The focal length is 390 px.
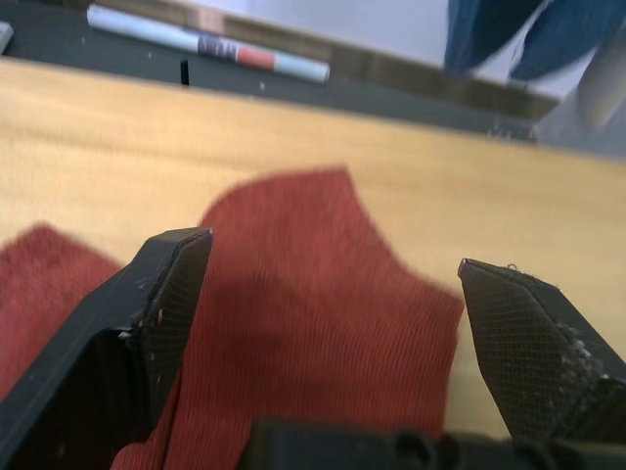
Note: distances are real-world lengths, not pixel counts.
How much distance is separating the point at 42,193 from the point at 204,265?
0.270 ft

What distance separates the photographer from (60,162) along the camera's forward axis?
14.4 cm

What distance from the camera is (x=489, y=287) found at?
0.298 feet

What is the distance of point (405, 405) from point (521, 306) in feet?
0.163

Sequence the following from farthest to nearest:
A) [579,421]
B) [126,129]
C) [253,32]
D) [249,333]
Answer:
[253,32]
[126,129]
[249,333]
[579,421]

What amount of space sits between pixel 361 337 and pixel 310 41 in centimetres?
94.0

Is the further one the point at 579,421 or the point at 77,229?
the point at 77,229

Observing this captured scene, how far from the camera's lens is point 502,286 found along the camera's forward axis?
85mm

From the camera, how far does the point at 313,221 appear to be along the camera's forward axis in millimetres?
137

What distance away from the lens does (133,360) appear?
0.202 feet

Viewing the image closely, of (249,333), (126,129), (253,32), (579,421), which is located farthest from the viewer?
(253,32)

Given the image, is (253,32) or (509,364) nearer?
(509,364)

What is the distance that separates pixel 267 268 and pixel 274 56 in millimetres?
935

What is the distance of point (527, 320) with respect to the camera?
0.075m

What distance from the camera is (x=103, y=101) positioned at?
15.7 centimetres

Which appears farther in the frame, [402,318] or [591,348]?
[402,318]

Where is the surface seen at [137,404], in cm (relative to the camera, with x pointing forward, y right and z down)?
(6.6, -3.0, 2.9)

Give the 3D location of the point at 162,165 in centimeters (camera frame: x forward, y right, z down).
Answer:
(14.8, -5.8, -2.8)

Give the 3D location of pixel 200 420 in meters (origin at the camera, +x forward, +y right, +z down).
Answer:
(0.096, -0.028, 0.046)

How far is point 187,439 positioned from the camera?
0.307 feet

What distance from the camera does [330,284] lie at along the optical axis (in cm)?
12.2

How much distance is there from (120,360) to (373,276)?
3.31 inches

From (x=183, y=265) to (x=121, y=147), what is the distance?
9.7 centimetres
